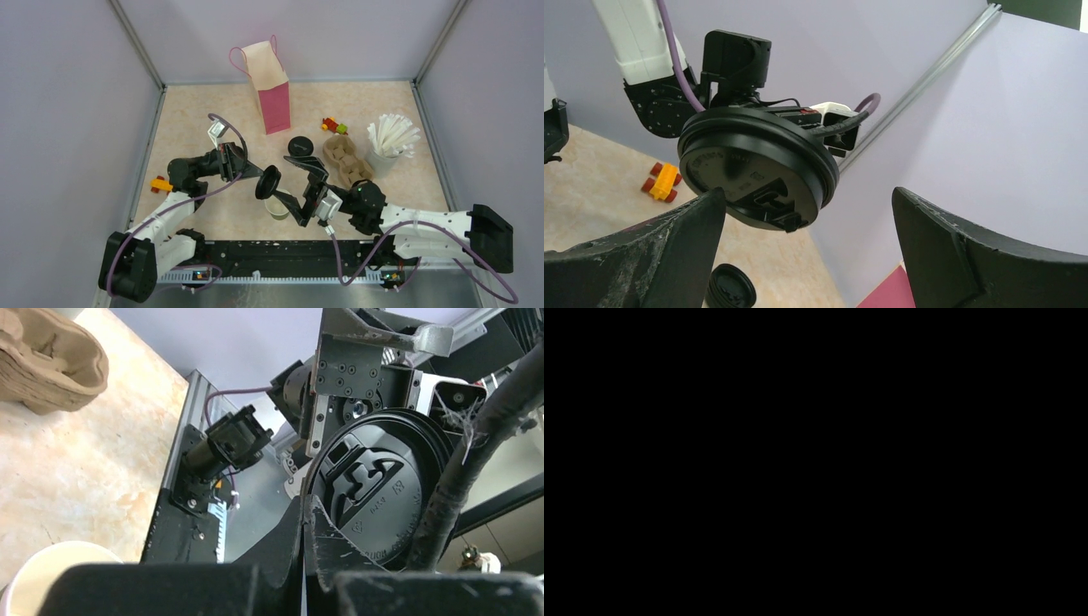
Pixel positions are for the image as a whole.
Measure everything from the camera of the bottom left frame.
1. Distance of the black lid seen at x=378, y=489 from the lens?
16.9 cm
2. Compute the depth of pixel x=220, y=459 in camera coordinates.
58.2 cm
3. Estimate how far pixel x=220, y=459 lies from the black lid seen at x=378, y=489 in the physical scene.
43.4 cm
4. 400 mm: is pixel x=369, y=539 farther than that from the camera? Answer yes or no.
No
